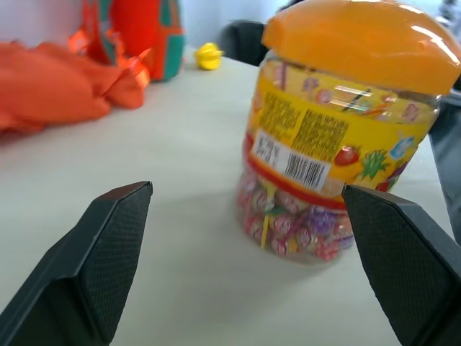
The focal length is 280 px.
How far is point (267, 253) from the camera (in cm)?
20.9
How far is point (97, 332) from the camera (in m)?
0.062
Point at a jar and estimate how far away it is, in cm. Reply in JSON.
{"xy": [343, 109], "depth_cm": 13.2}
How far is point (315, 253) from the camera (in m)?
0.189
